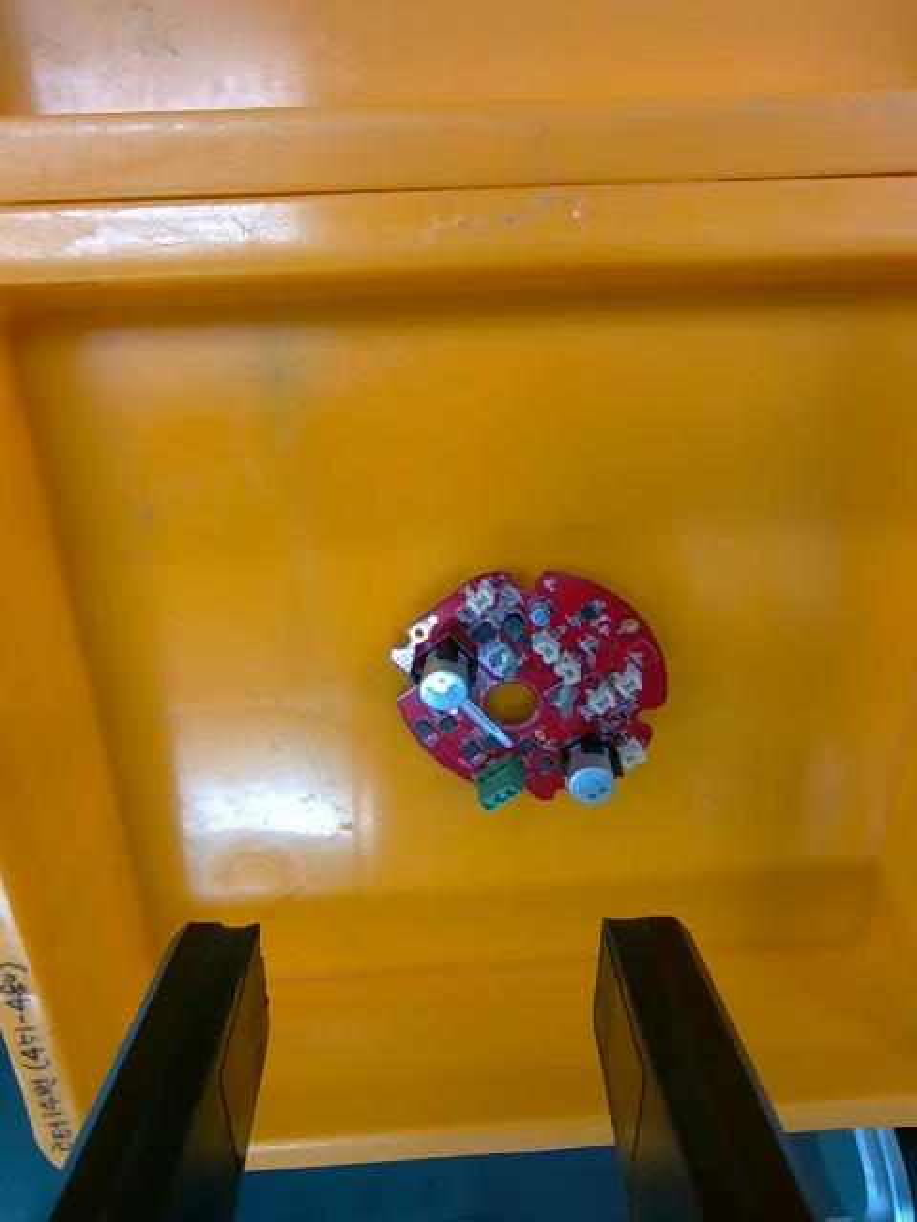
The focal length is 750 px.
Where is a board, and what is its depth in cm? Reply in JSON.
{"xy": [533, 688], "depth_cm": 25.7}
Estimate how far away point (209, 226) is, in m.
0.153
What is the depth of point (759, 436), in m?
0.237
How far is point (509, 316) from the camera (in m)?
0.221
